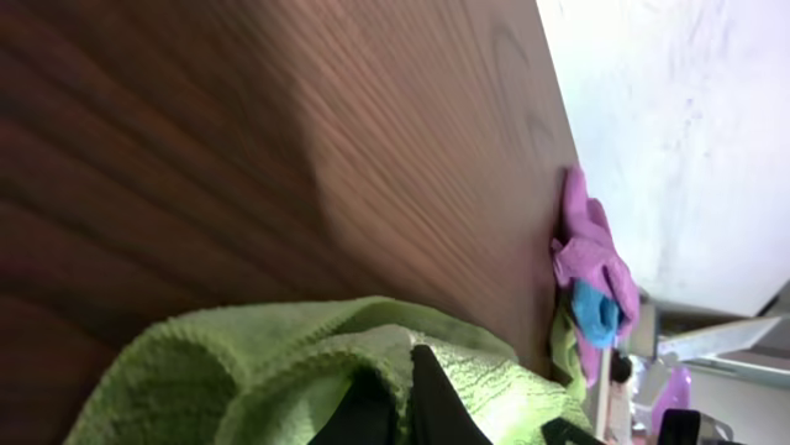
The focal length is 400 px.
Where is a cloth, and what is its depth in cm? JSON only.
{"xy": [596, 309], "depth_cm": 47.0}
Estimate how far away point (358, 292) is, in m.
0.17
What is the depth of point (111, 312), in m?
0.09
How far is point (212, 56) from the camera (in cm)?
10.7
